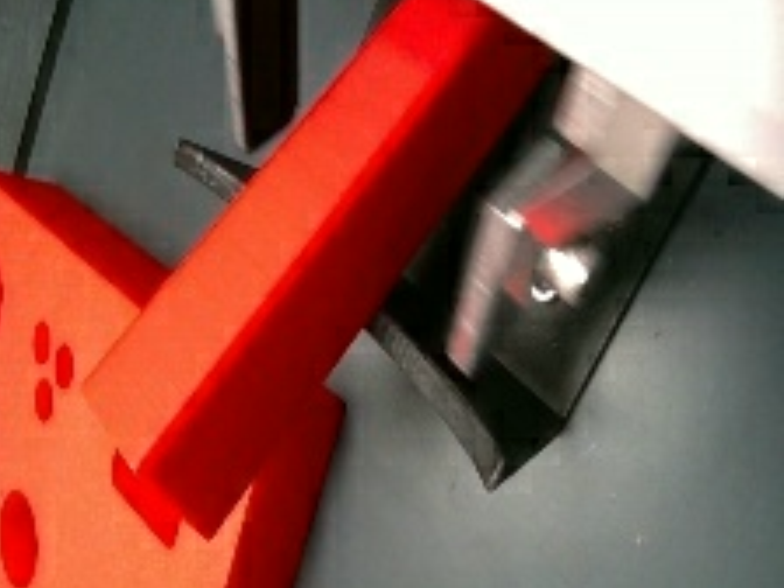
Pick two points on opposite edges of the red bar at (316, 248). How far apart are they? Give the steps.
Actual size ≈ 4.0 cm
Endpoints: (243, 195), (382, 296)
Apparent size = √((382 − 243)² + (296 − 195)²) = 172 px
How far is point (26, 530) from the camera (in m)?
0.283
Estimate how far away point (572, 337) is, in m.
0.170
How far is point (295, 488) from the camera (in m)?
0.208
